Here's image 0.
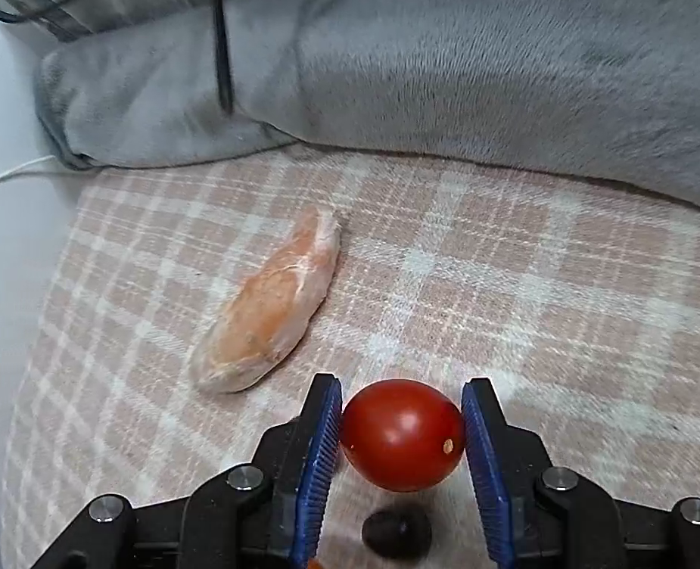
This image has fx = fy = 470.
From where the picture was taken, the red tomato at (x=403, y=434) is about 111 mm away.
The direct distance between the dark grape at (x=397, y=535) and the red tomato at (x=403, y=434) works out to 57 mm.
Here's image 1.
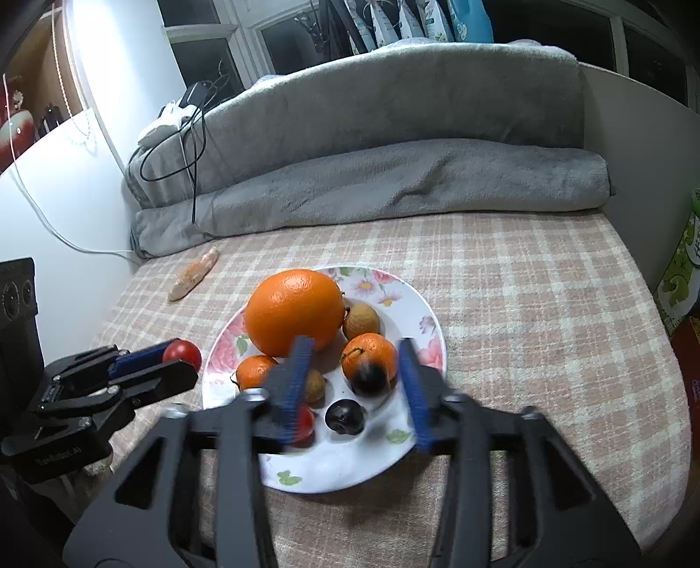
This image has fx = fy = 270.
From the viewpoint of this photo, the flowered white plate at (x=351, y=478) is 108 mm away.
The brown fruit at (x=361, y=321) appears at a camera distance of 186 mm.
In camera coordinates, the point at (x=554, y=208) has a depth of 241 mm.
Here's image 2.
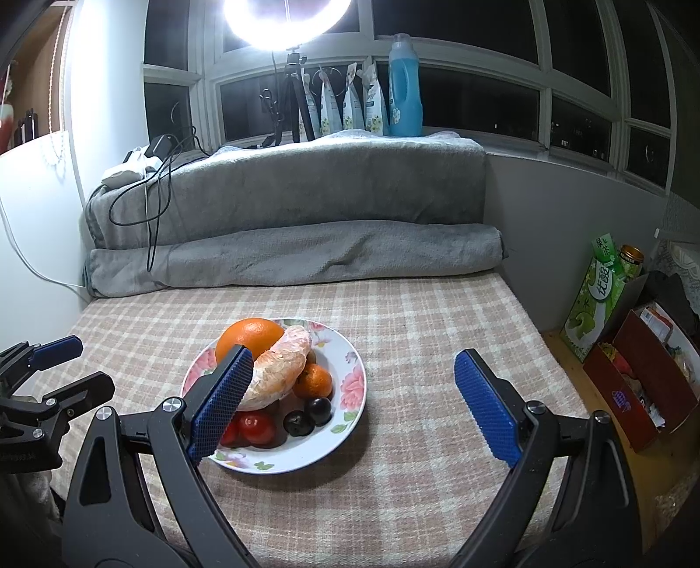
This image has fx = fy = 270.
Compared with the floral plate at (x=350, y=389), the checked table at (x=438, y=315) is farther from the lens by 113 mm.
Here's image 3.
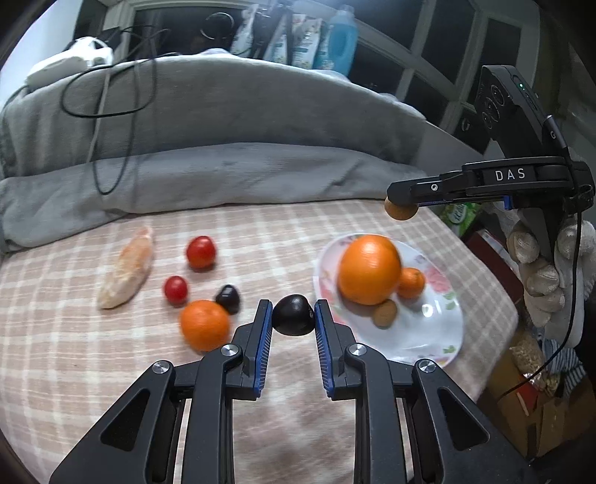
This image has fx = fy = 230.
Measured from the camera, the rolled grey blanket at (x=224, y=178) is 275 mm away.
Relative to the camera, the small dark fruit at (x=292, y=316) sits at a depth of 111 mm.
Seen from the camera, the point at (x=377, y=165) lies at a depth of 396 mm.
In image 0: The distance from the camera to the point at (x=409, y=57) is 152 mm.
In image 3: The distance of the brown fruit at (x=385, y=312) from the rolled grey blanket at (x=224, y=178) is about 243 mm.
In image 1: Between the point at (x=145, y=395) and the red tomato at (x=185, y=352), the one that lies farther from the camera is the red tomato at (x=185, y=352).
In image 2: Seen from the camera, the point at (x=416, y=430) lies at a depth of 201 mm.
